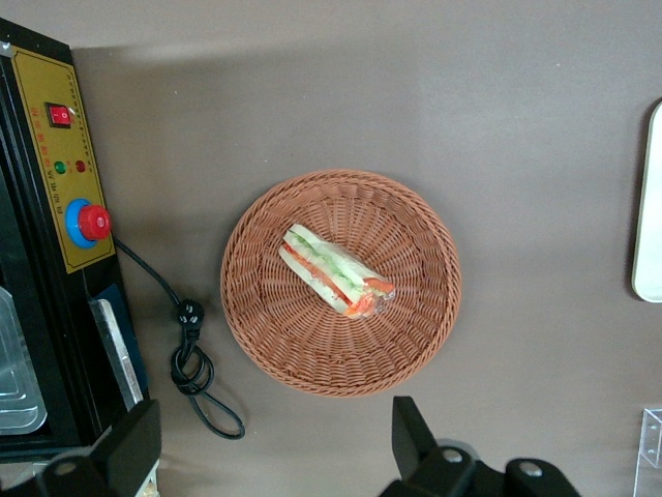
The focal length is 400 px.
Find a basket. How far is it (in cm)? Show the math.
Pixel: (414, 341)
Endpoints: (220, 283), (460, 283)
Apparent size = 460 − 220 = 240 px
Physical size ≈ 29.2 cm
Depth = focal length × physical size ÷ apparent size = 400 × 29.2 ÷ 240 = 48.7 cm
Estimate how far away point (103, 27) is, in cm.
47.9
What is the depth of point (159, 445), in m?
0.153
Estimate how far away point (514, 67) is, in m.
0.478
